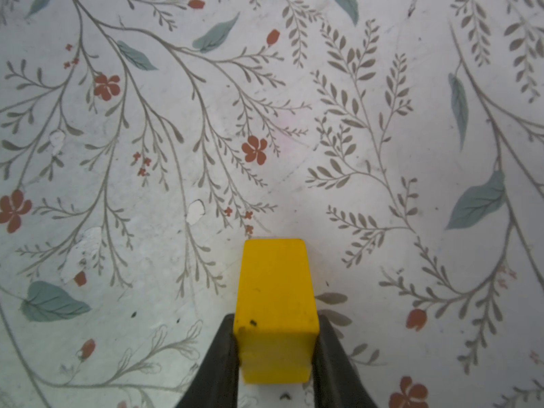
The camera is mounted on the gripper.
Report the depth value at the yellow roof-shaped wood block at pixel column 275, row 303. -> 0.084 m
dist the yellow roof-shaped wood block at pixel column 275, row 303 to the spot at pixel column 286, row 23? -> 0.140 m
Find the depth of the spot at pixel column 183, row 123. -> 0.123 m
State how much farther from the camera the spot at pixel column 112, row 275 is than the spot at pixel column 320, row 351. -> 0.038 m
